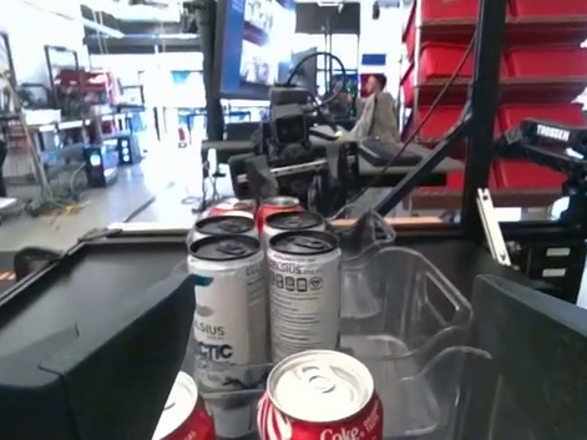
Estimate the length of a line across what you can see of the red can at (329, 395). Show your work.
Real size ≈ 5.5 cm
Endpoints: (263, 395), (377, 395)
Size in the image = 377 - 263 = 114 px
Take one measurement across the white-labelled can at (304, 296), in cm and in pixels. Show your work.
Real size ≈ 5.2 cm
Endpoints: (269, 296), (339, 296)
Size in the image = 339 - 269 = 70 px
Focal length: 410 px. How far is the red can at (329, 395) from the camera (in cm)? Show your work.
Depth = focal length * real size / size in the image = 410 * 5.5 / 114 = 19.8 cm
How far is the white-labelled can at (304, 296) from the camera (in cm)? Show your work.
Depth = focal length * real size / size in the image = 410 * 5.2 / 70 = 30.5 cm
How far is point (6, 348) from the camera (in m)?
0.454
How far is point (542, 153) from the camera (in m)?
0.877
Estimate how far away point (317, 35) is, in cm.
477.4
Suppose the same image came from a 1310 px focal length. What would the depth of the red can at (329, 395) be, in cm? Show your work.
Depth = focal length * real size / size in the image = 1310 * 5.5 / 114 = 63.2 cm
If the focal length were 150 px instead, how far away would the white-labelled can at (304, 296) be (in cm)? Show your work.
Depth = focal length * real size / size in the image = 150 * 5.2 / 70 = 11.1 cm
